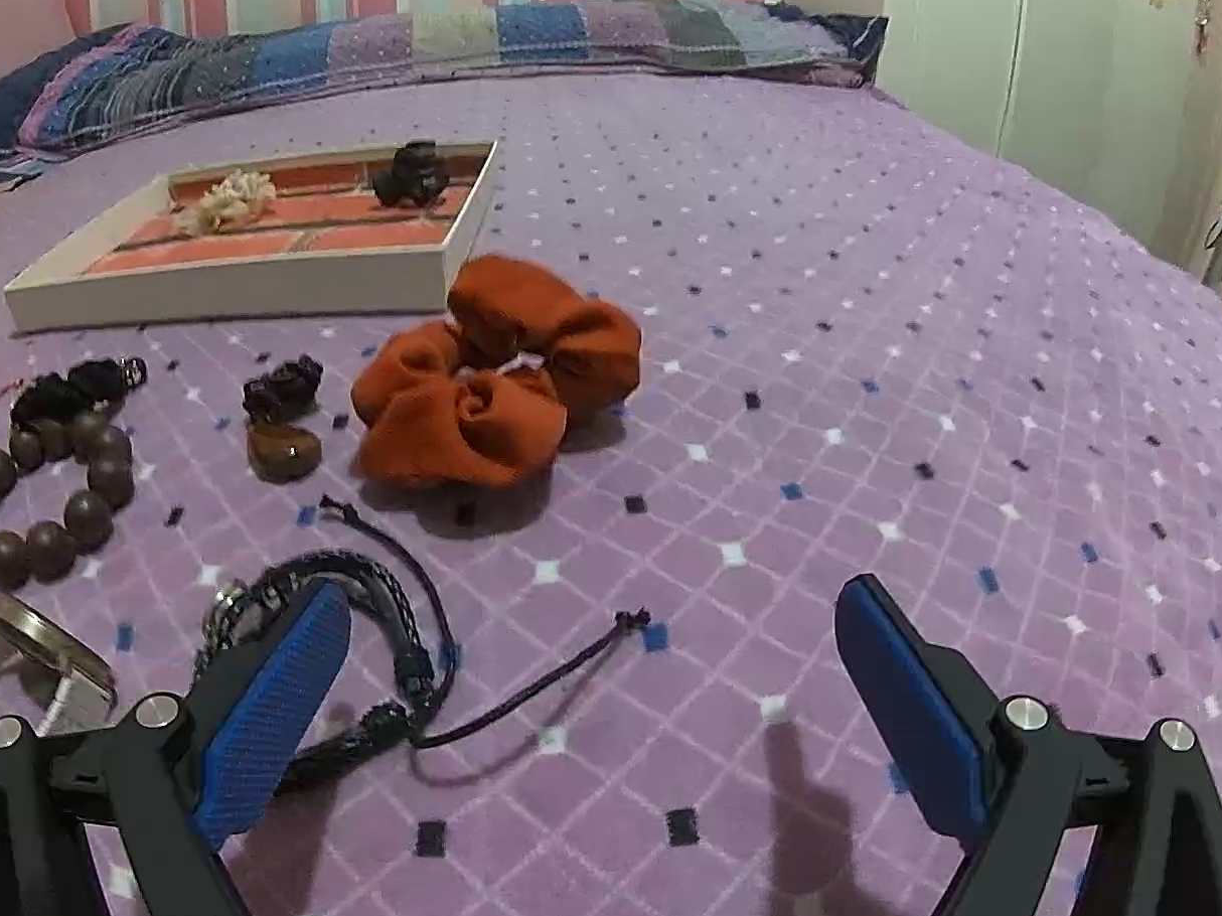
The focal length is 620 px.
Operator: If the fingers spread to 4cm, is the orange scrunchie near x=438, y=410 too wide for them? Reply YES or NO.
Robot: YES.
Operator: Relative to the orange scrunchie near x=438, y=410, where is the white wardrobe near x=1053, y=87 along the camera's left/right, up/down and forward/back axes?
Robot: Right 119.5cm, up 80.3cm, forward 87.8cm.
